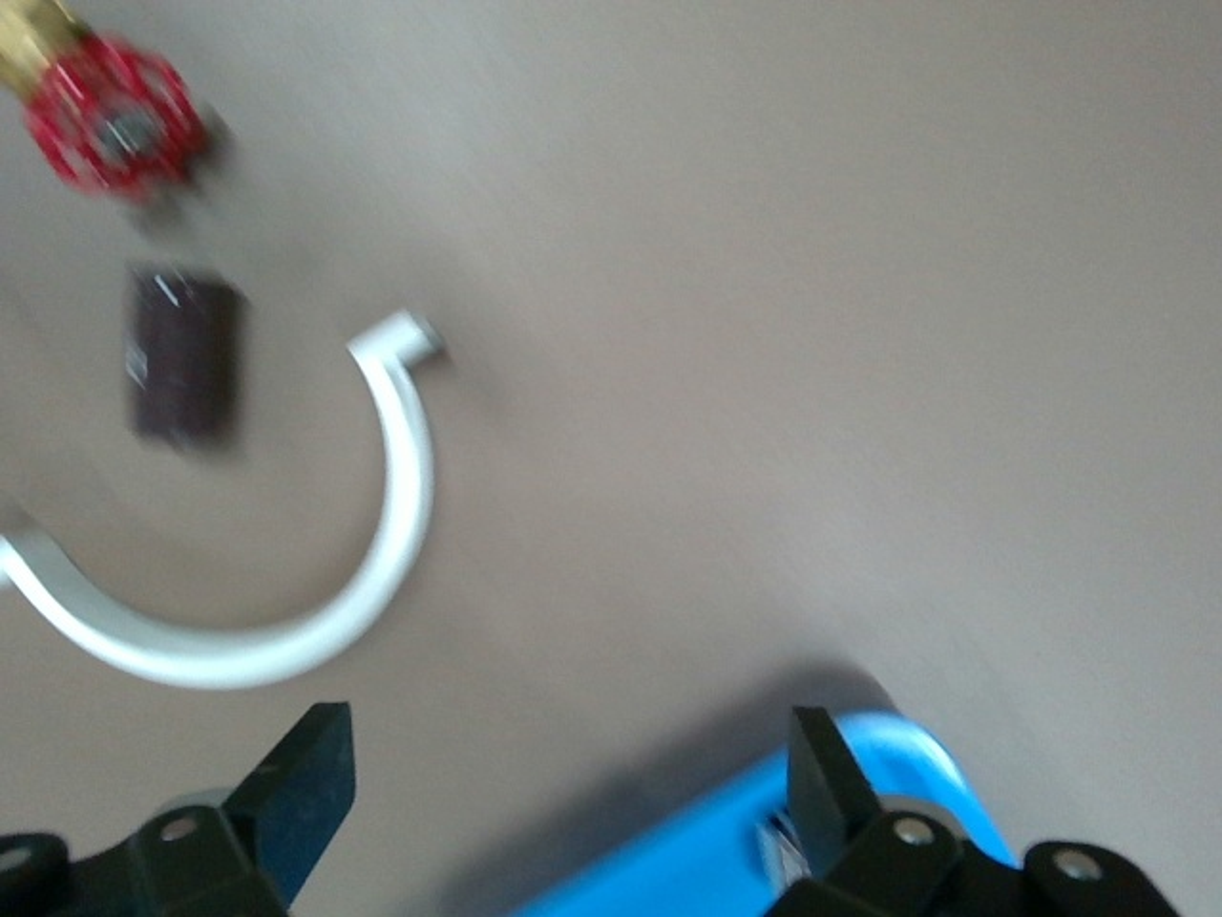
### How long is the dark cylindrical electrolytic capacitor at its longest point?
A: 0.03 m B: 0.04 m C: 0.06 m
C

